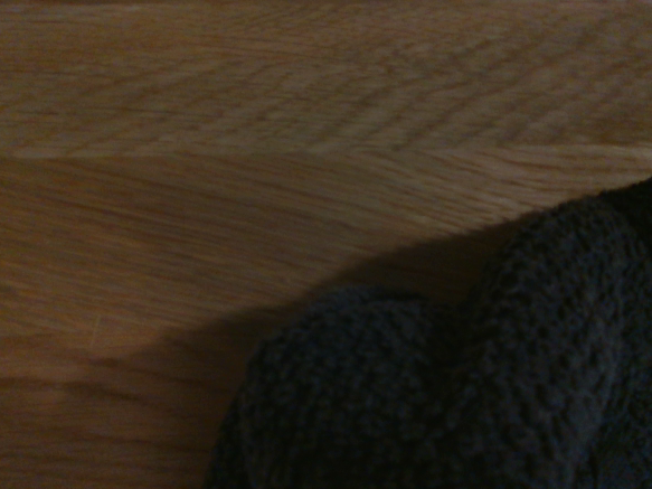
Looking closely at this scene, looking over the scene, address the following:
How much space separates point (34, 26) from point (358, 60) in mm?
97

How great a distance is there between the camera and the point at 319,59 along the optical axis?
0.208 metres

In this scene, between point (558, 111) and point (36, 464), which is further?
point (558, 111)

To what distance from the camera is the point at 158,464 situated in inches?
6.82

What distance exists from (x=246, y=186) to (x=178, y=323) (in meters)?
0.043

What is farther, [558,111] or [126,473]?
[558,111]

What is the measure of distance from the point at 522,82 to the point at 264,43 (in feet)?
0.265

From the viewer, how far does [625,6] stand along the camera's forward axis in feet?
0.728

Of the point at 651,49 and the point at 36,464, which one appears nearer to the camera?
the point at 36,464

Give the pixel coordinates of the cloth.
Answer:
[479, 402]

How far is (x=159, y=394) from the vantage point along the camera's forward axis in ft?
0.584

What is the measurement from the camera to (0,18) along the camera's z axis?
0.203 metres

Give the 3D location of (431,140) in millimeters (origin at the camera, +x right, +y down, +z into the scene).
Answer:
(32, -31, 204)

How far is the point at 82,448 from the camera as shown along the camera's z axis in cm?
17.3

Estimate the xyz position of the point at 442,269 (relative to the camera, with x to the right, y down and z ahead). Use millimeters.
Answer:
(33, 7, 193)

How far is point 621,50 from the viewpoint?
21.7cm

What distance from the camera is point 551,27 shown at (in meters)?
0.218
